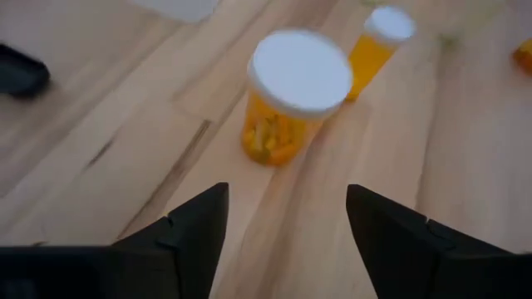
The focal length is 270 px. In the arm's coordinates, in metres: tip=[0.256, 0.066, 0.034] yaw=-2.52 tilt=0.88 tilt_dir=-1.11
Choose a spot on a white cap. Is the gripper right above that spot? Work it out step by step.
White cap: at (300, 74)
Spot straight below the gripper: (269, 229)
Gap right in the image ≈ 0.001 m
Gap up in the image ≈ 0.053 m
Image right, in the arm's axes = (cos(yaw), sin(yaw)) = (cos(-2.52), sin(-2.52)) = (-0.813, -0.582)
Image up, in the arm's axes = (-sin(yaw), cos(yaw)) = (0.582, -0.813)
Move = gap right × image right + gap up × image up = 0.001 × (-0.813, -0.582) + 0.053 × (0.582, -0.813) = (0.030, -0.044) m
Target = tip + move = (0.256, 0.066) + (0.030, -0.044) = (0.286, 0.022) m
Distance to move = √(0.030² + (-0.044)²) = 0.053 m
Lined up (within 0.02 m)? 0.053 ≥ 0.02, so no
